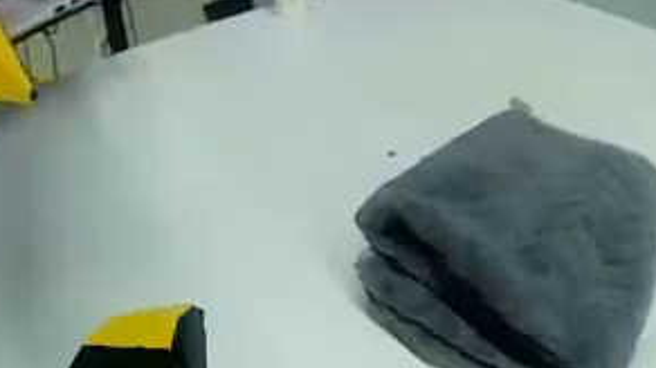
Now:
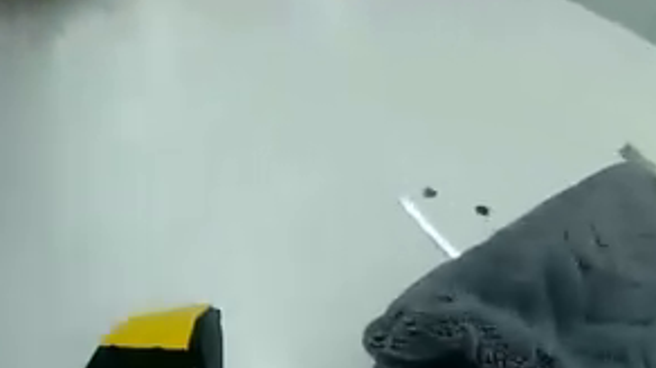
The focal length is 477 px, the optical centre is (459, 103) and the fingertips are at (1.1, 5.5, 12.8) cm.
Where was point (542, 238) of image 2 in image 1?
[446, 160]
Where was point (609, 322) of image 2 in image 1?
[483, 198]
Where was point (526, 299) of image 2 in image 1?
[436, 190]
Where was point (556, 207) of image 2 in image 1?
[456, 143]
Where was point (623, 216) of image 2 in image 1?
[499, 141]
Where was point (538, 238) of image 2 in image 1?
[443, 160]
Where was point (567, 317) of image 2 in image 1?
[459, 197]
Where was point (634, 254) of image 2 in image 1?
[503, 159]
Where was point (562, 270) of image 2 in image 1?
[457, 174]
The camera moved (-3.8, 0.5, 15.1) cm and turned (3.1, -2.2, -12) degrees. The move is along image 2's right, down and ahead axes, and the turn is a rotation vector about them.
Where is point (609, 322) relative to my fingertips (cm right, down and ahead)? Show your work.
In image 1: (483, 198)
Lens distortion: too large to triangulate
Depth by eye ~ 14.1 cm
Right of the camera ~ 5.0 cm
Down from the camera ~ 7.3 cm
Offset = (right, down, depth) - fingertips = (5.0, 7.3, 14.1) - (1.1, 5.5, 12.8) = (3.9, 1.8, 1.3) cm
Between the fingers? maybe
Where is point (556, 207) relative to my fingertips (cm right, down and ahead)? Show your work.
In image 1: (456, 143)
Lens distortion: small
Corrected for the turn = (456, 143) rotated by (-3.1, 2.2, 12) degrees = (463, 169)
Shift in x = 463 - 556 = -93 px
Pixels from centre = 463 - 459 = 4 px
Depth = (focal length * move right - pixels from centre * move ahead) / shift = (477 * (-3.8) - 4 * 15.1) / (-93) = (-1812.6 - 60.4) / (-93) = -1873 / (-93) = 20.1 cm
Right of the camera ~ 4.2 cm
Down from the camera ~ 4.5 cm
Offset = (right, down, depth) - fingertips = (4.2, 4.5, 20.1) - (1.1, 5.5, 12.8) = (3.1, -1.0, 7.3) cm
Between the fingers? no
